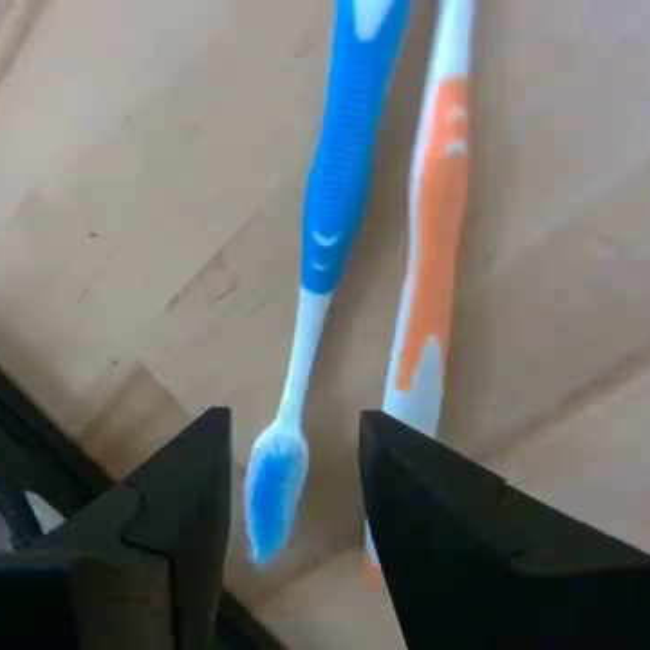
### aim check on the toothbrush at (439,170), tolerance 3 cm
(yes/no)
No

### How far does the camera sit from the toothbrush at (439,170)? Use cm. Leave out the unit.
11

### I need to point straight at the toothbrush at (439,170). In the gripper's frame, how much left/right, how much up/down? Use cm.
right 3 and up 5

